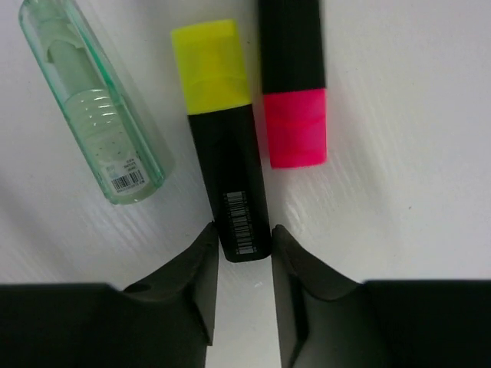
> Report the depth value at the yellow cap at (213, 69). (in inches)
4.4
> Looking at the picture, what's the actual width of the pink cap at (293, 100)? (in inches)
1.0
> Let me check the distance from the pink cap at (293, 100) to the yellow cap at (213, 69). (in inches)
1.3
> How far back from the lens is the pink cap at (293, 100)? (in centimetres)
12.1
